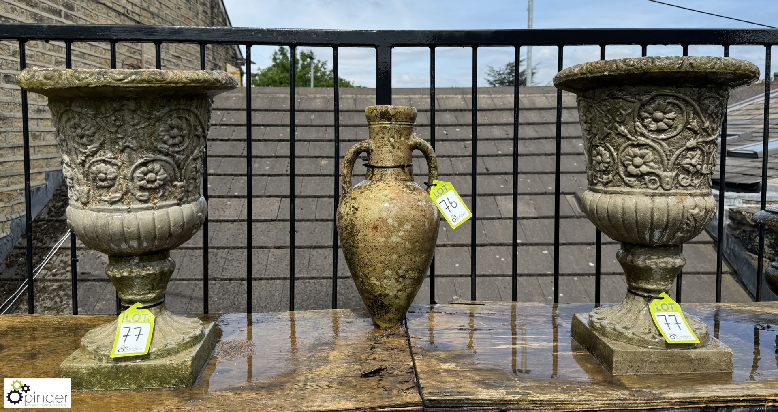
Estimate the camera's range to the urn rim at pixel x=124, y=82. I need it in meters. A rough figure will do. ~1.11 meters
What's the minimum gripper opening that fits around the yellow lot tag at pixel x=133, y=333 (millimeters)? ~69 millimeters
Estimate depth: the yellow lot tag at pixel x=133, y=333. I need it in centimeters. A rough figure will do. ~122 centimeters
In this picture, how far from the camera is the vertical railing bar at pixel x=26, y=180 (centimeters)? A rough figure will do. ~160 centimeters
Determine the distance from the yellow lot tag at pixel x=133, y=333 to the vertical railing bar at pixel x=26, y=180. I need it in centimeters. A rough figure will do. ~66 centimeters
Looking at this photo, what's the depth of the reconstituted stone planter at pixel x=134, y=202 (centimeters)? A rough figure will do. ~119 centimeters
